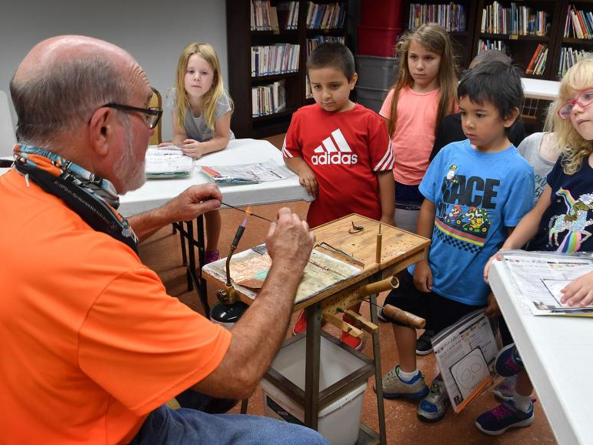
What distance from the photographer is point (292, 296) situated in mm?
1148

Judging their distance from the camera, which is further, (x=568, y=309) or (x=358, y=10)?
(x=358, y=10)

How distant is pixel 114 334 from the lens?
866 mm

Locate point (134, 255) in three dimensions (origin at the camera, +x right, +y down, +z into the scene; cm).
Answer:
(-30, 6, 99)

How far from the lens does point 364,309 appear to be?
259 centimetres

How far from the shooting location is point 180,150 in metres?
2.53

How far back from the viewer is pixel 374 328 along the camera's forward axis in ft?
4.47

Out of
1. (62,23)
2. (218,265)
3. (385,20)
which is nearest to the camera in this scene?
(218,265)

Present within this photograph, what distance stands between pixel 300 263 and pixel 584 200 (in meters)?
0.85

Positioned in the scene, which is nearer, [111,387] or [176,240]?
[111,387]

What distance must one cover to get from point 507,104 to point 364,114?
24.4 inches

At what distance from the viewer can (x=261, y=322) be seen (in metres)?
1.07

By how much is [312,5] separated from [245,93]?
1306mm

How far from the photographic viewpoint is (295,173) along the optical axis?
229 centimetres

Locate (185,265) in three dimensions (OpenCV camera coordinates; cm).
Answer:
(-65, 25, 308)

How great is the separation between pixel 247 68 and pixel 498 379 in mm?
3930

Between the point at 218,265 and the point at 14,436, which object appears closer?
the point at 14,436

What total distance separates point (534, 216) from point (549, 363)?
2.30 ft

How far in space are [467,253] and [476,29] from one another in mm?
5020

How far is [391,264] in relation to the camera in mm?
1474

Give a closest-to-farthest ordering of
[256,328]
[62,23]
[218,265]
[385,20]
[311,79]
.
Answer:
[256,328]
[218,265]
[311,79]
[62,23]
[385,20]

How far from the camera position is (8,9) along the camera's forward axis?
3925 mm

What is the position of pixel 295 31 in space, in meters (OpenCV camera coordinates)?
(-0.01, -2.06, 5.65)
